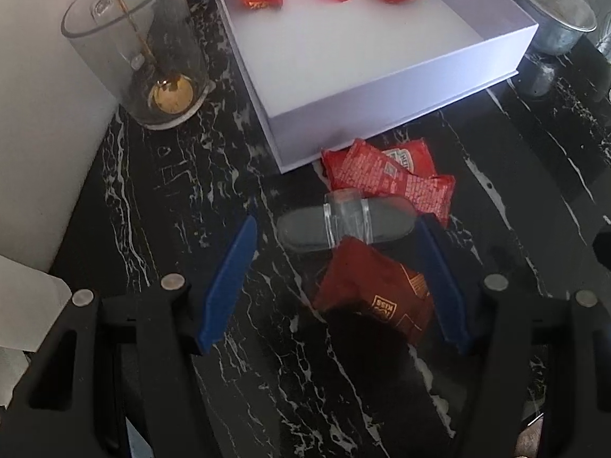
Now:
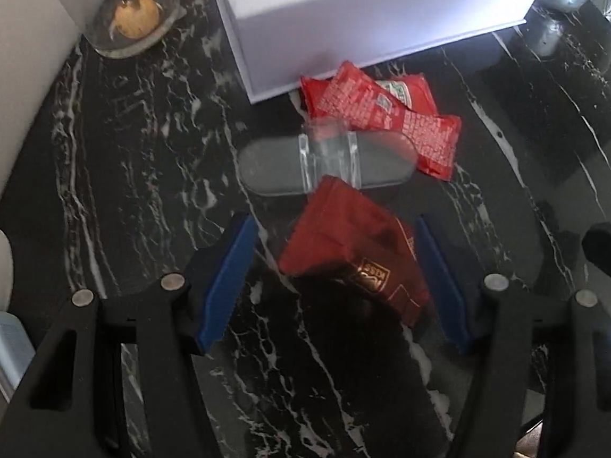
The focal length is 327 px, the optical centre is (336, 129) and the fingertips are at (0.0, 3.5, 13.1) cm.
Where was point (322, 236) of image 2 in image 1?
[344, 280]
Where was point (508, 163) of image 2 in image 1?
[496, 210]
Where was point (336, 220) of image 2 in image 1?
[354, 268]
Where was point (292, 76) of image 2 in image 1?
[314, 149]
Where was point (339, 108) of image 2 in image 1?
[353, 178]
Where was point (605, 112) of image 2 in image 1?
[592, 150]
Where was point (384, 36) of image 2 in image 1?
[390, 110]
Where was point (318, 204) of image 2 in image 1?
[340, 257]
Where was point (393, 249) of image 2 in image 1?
[398, 287]
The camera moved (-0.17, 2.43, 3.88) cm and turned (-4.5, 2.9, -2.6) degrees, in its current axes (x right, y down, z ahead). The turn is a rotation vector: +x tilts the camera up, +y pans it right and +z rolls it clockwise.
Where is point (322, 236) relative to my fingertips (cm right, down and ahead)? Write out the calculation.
Match in image 1: (344, 280)
Lens distortion: too large to triangulate
Depth ≈ 11.6 cm
Right of the camera ≈ -0.5 cm
Down from the camera ≈ 4.0 cm
From the fingertips = (right, down, depth) - fingertips = (-0.5, 4.0, 11.6) - (0.0, 3.5, 13.1) = (-0.5, 0.5, -1.5) cm
If I closed now, would that point be between the fingertips? yes
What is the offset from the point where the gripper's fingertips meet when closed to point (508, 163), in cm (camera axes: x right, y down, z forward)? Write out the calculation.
Match in image 1: (496, 210)
Lens distortion: too large to triangulate
Depth ≈ 16.6 cm
Right of the camera ≈ 9.7 cm
Down from the camera ≈ 1.9 cm
From the fingertips = (right, down, depth) - fingertips = (9.7, 1.9, 16.6) - (0.0, 3.5, 13.1) = (9.7, -1.6, 3.5) cm
If I closed now, would that point be between the fingertips? no
